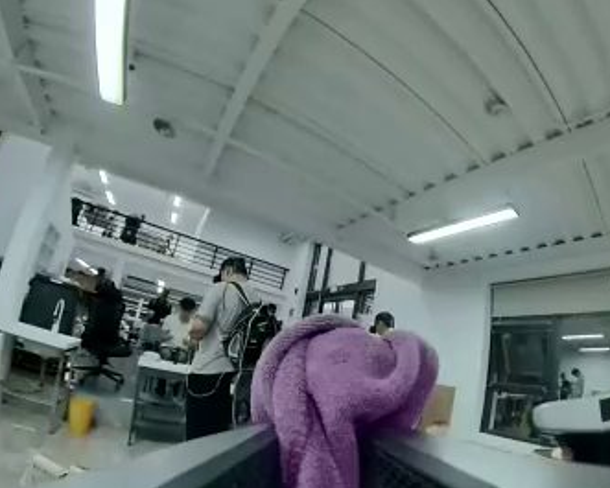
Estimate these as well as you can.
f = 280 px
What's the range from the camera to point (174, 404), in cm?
235.5 cm
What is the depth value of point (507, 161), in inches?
78.0 in
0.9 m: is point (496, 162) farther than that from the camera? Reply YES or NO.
YES
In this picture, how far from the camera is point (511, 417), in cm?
278.2 cm
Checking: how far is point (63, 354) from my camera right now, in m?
1.953 m
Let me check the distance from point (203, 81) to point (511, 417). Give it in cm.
509.7 cm
